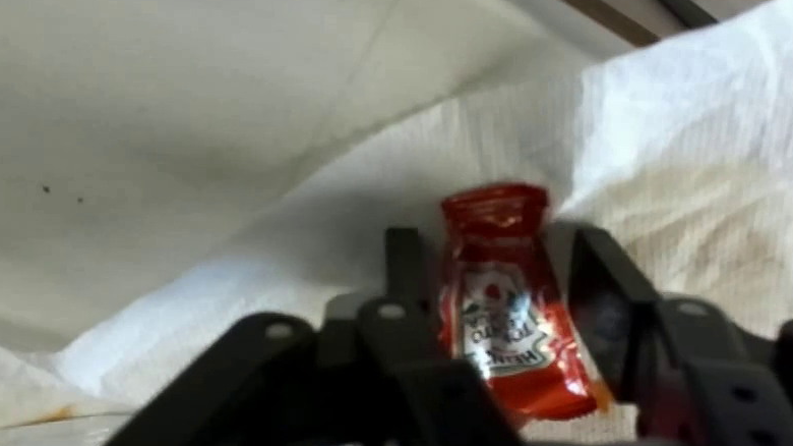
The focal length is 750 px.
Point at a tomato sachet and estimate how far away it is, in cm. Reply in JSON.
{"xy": [500, 318], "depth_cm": 16.5}
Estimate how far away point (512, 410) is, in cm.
17.2
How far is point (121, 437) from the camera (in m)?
0.10
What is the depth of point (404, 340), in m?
0.12
